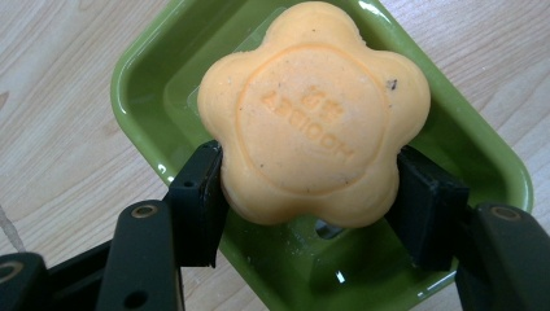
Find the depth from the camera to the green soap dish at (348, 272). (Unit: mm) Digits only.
119
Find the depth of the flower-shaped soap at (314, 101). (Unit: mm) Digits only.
62
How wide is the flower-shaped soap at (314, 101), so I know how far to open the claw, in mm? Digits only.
56
